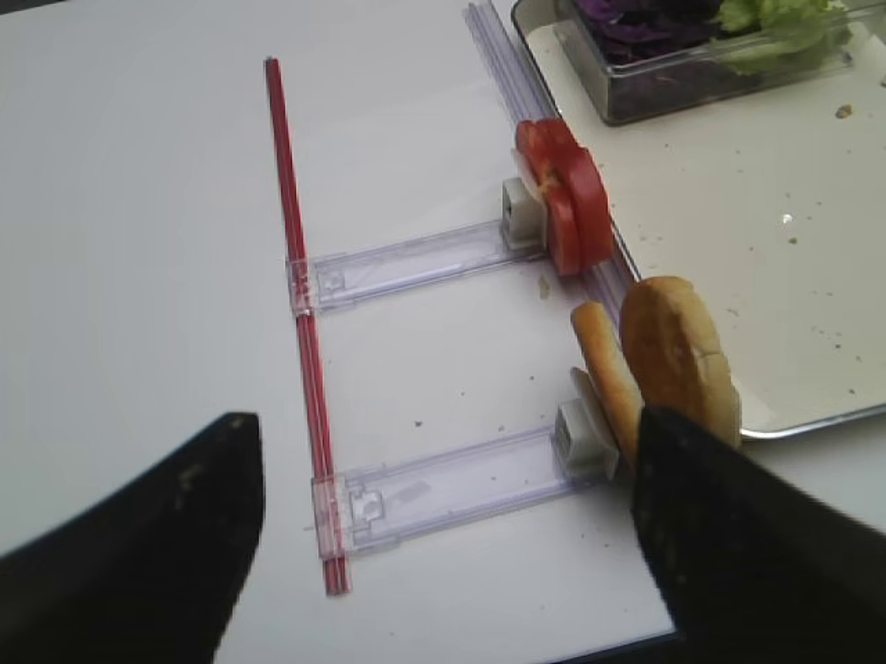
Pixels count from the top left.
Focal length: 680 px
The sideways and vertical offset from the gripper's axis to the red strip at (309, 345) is 3.0 inches to the left and 3.7 inches down.
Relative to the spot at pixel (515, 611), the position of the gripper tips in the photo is higher.
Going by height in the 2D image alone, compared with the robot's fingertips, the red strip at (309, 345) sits higher.
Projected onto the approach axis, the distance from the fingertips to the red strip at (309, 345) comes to 9.8 inches.
